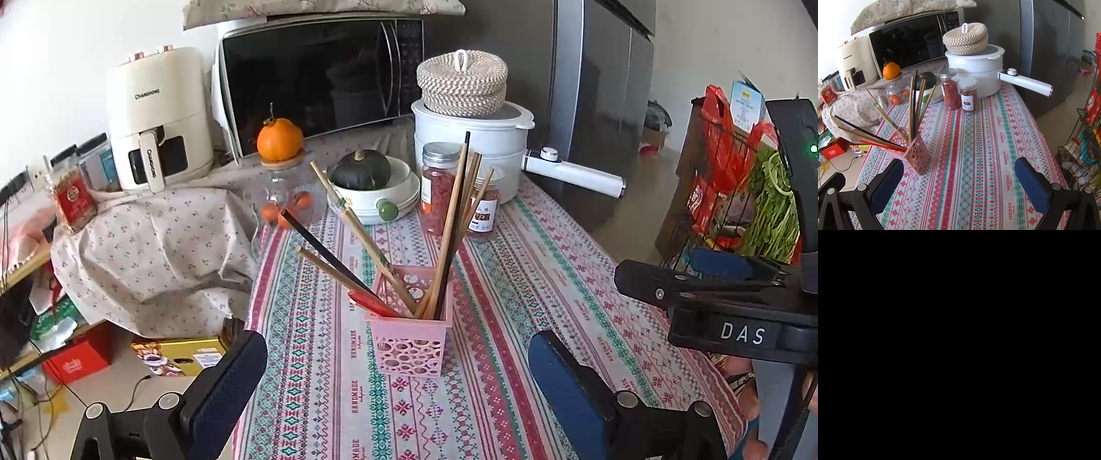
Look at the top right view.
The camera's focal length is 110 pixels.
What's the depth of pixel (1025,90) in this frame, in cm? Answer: 57.7 centimetres.
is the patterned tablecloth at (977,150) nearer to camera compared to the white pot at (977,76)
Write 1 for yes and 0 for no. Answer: 1
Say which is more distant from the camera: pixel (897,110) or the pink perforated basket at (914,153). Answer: Pixel (897,110).
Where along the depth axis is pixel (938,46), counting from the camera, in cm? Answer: 58.4 centimetres.
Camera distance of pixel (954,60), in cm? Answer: 42.5 centimetres.
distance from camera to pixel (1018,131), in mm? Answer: 374 millimetres.
